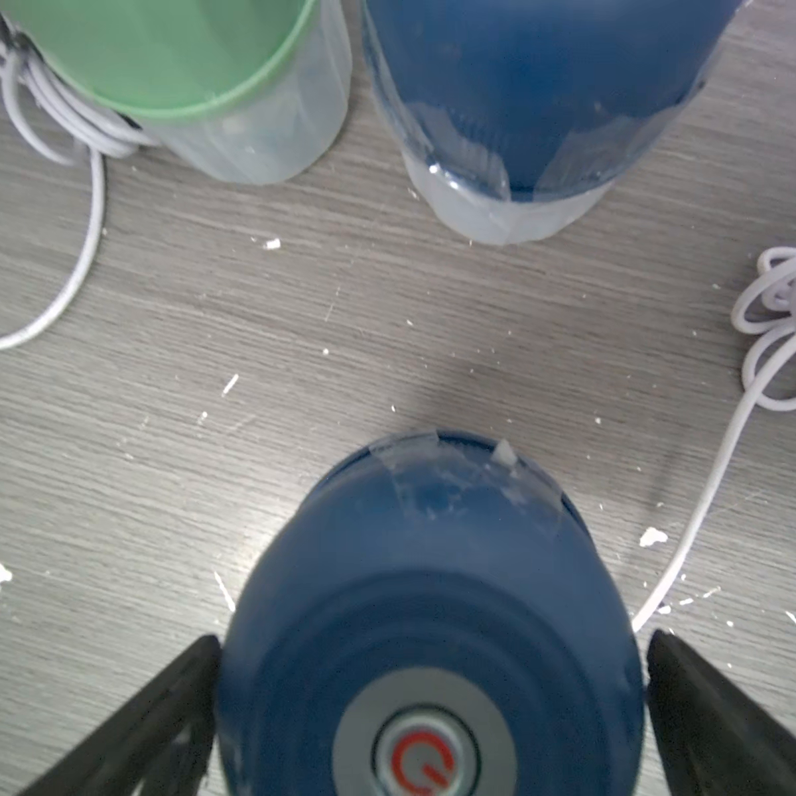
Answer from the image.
In normalised coordinates running from -1 at the left edge to +1 at the right edge, is the mint green grinder located at [230, 75]'s horizontal coordinate positive or negative?
[A] positive
[B] negative
Answer: B
Which side of the gripper, from the camera's view, would a correct description put the mint green grinder located at [230, 75] on, right or left?
[A] left
[B] right
Answer: A
